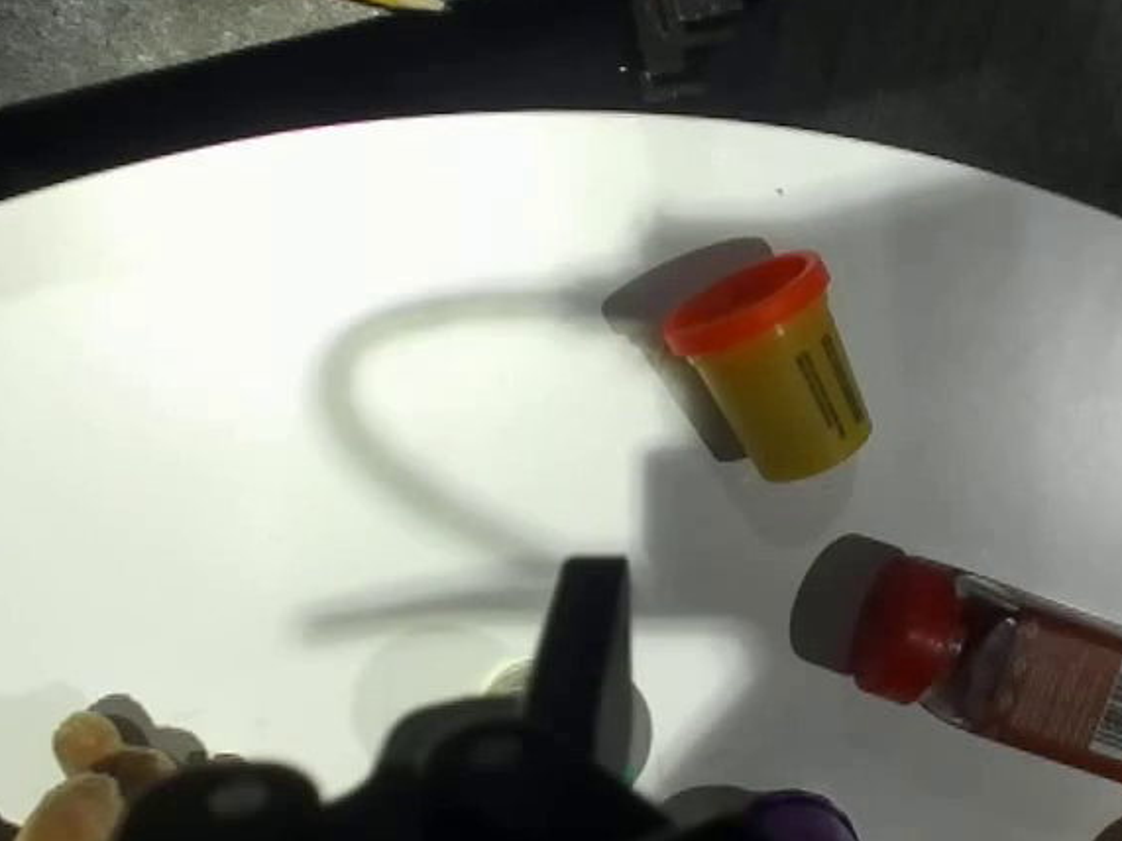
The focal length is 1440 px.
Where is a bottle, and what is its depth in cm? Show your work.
Pixel: (1034, 674)
Endpoints: (1008, 746), (1059, 605)
Apparent span = sqrt((1059 - 1008)**2 + (746 - 605)**2) = 150 px
Actual span ~ 4.6 cm
Distance from the camera = focal length * actual span / apparent span = 1440 * 4.6 / 150 = 44.2 cm
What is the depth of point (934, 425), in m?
0.46
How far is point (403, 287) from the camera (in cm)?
42.9
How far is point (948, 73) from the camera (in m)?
1.03
